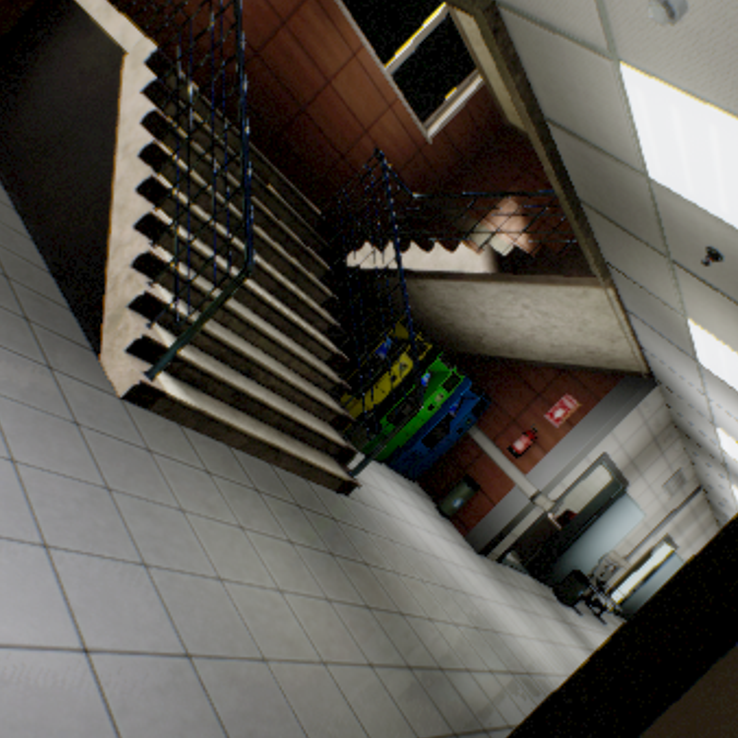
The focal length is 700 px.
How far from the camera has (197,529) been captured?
3.82 metres

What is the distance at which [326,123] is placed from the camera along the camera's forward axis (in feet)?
32.8

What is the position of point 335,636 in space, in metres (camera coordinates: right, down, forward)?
(-0.18, 1.55, 3.99)

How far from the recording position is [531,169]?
36.6 feet

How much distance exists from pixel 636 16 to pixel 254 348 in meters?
3.83

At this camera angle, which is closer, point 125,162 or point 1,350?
point 1,350

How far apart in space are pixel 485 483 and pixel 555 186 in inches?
193

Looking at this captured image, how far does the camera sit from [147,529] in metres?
3.44

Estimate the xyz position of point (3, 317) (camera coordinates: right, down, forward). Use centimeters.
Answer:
(-206, -28, 418)

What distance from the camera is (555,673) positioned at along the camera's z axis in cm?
714

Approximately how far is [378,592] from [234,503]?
4.52 feet

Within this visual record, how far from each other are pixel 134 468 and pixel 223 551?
2.15 feet

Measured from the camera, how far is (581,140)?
4750 mm

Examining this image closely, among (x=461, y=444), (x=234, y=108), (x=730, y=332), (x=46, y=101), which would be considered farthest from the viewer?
(x=461, y=444)

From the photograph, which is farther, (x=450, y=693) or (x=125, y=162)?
(x=125, y=162)

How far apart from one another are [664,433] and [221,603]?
29.0ft

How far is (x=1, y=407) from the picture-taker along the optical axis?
3376 millimetres

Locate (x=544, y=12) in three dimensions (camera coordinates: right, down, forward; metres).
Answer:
(0.96, -1.91, 3.78)

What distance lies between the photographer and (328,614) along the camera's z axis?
4.17 meters

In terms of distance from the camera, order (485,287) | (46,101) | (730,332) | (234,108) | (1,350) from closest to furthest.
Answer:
(1,350) → (730,332) → (46,101) → (485,287) → (234,108)

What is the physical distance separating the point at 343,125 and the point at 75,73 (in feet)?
13.9

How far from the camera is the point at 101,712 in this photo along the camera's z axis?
90.2 inches

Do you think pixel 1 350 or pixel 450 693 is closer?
pixel 1 350
